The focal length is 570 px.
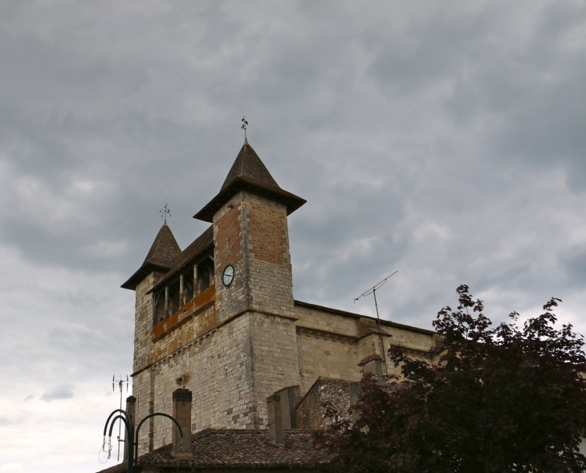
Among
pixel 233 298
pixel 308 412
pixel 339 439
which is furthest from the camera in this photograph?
pixel 233 298

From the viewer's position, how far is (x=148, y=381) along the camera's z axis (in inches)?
1083

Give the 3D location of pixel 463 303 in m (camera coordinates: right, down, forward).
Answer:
(3.64, 1.43, 12.17)

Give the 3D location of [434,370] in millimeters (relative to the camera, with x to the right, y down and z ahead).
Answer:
(2936, 2786, 11820)

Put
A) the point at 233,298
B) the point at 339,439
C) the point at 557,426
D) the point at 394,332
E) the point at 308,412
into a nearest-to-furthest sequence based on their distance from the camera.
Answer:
1. the point at 557,426
2. the point at 339,439
3. the point at 308,412
4. the point at 233,298
5. the point at 394,332

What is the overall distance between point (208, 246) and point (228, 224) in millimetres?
1571

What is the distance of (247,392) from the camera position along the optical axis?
20297 millimetres

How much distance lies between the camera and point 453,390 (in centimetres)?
1099

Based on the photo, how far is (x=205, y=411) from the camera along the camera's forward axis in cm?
2248

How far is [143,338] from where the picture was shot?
29.3 metres

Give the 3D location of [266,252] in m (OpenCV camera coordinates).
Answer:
(-1.07, 0.67, 23.36)

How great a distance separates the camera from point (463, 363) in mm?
11602

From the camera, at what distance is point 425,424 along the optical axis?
10312 mm

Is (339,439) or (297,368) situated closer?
(339,439)

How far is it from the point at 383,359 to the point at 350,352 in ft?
5.37

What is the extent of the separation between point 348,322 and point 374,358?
5.91 m

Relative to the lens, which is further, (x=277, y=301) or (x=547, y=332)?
(x=277, y=301)

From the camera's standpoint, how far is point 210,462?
1430 cm

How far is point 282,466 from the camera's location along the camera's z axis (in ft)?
49.2

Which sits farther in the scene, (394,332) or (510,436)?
(394,332)

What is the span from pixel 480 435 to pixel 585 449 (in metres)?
10.1

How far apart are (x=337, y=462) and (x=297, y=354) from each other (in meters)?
10.4

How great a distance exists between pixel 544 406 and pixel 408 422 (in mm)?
2446
